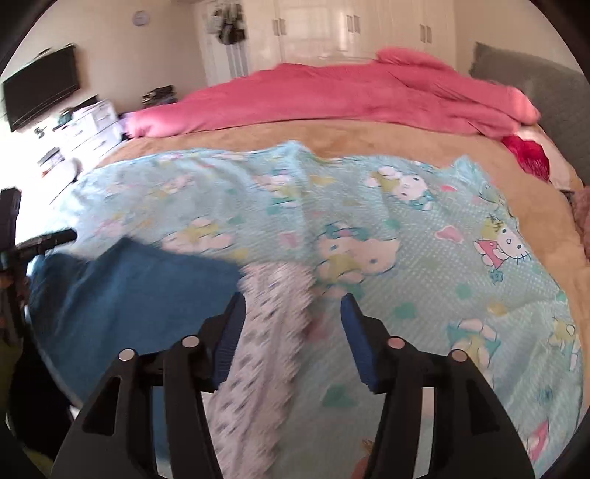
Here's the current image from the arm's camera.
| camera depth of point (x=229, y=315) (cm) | 9.2 |
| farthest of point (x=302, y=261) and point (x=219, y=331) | point (x=302, y=261) |
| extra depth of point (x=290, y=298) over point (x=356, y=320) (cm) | 9.2 |
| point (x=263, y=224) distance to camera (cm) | 29.0 |
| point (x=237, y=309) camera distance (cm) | 10.3 |
